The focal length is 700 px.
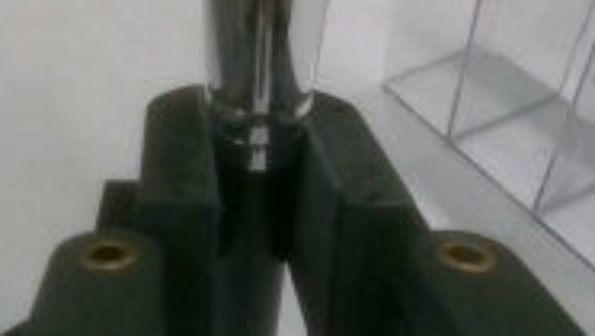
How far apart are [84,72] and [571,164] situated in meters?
0.192

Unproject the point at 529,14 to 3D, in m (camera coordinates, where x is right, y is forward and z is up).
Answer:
(0.067, 0.213, 0.045)

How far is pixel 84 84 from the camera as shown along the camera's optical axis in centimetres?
29.0

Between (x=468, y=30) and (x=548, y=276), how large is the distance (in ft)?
0.265

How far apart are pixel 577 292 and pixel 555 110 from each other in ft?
0.184

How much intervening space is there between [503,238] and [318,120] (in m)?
0.171

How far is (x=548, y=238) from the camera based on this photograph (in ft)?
0.805

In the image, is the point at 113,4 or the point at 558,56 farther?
the point at 113,4

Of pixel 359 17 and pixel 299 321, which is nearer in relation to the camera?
pixel 299 321

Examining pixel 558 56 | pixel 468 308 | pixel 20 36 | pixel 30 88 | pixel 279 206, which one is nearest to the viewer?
pixel 468 308

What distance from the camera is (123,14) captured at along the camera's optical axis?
1.086 feet

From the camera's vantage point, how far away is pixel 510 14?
0.718 feet

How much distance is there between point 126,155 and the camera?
0.260 metres

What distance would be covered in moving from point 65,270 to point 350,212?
29 millimetres

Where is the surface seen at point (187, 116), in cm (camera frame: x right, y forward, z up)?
(-1.4, 8.5, 0.6)

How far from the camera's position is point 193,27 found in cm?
32.6

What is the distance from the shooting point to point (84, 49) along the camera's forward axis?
309 millimetres

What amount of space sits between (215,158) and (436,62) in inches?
7.38

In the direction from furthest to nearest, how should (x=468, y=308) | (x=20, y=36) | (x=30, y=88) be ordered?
1. (x=20, y=36)
2. (x=30, y=88)
3. (x=468, y=308)

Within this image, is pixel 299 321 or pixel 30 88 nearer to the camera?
pixel 299 321

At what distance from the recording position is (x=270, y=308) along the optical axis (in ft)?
0.321

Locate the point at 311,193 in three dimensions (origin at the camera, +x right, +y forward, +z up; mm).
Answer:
(1, 83, -3)

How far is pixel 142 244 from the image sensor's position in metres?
0.067
